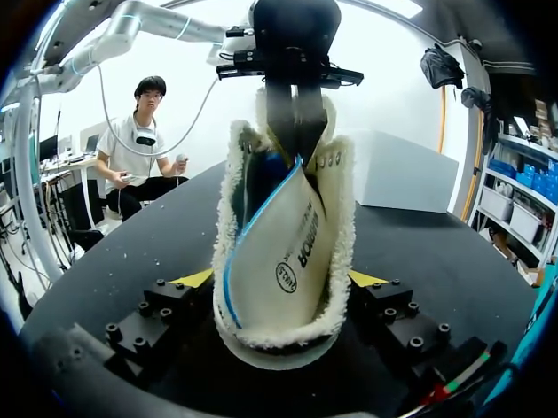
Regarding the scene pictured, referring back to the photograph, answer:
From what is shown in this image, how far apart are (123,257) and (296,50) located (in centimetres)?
25.1

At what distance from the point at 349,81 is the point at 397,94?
4.910ft

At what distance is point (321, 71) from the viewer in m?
0.130

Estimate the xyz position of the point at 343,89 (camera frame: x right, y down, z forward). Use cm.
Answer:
(47.8, -88.1, 111.6)

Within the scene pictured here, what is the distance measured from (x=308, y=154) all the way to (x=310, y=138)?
0.013m

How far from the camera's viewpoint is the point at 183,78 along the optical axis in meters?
1.075

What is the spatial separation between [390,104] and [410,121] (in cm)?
22.3

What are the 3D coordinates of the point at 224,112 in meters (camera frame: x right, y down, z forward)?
(-0.406, -0.719, 1.225)

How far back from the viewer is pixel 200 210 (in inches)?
9.78

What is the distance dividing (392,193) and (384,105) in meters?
1.263

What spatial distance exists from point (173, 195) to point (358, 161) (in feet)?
1.174

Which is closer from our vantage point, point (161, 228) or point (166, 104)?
point (161, 228)

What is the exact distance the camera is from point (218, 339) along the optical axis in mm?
87

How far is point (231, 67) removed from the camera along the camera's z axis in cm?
13.0

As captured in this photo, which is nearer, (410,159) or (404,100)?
(410,159)

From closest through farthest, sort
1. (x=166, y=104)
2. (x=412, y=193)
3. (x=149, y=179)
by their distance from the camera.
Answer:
(x=412, y=193) → (x=149, y=179) → (x=166, y=104)

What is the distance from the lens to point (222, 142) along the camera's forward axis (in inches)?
51.79

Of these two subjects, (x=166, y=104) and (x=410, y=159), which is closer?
(x=410, y=159)

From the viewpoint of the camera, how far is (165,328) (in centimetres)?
5.0

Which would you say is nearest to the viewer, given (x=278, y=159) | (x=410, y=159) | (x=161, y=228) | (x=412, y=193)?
(x=278, y=159)

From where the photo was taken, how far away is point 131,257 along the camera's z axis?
0.444 ft

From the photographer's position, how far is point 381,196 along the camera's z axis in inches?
12.46

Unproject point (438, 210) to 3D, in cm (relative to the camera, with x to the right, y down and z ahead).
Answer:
(39.6, 0.5, 33.7)
